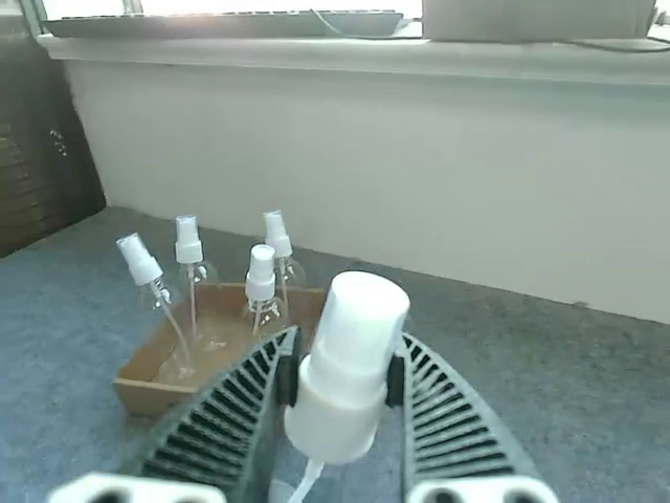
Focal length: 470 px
Camera distance of the box near x=141, y=391 (cm)? -> It's roughly 38.4 cm from the lens.
Give me the range from the camera to the spot at pixel x=46, y=204. Report lengths in cm. -> Estimated at 70.6 cm.
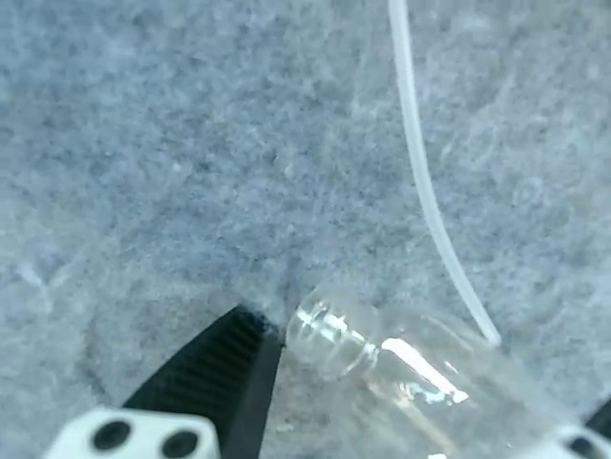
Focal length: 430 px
Camera distance of the spot at pixel x=54, y=312 (cm)? -> It's roughly 11.9 cm from the lens.
Give me the range from the camera to the spot at pixel x=0, y=159. Report lengths in cm. -> Estimated at 10.2 cm.
